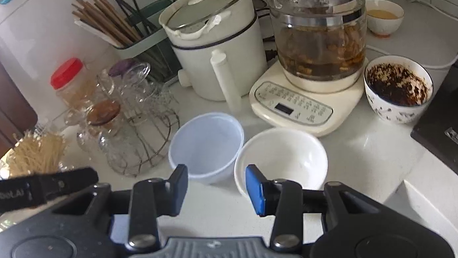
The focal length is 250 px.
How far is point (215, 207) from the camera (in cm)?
32.8
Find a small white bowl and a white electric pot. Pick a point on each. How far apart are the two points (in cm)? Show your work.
Small white bowl: at (381, 28), depth ≈ 43.1 cm
White electric pot: at (217, 17), depth ≈ 34.1 cm
Difference across the image ≈ 37.0 cm
Depth difference = 43.1 - 34.1 = 9.0 cm
Total distance = sqrt(difference across the image^2 + depth difference^2) = sqrt(37.0^2 + 9.0^2) = 38.1 cm
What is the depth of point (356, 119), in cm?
34.7
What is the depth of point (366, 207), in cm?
6.7
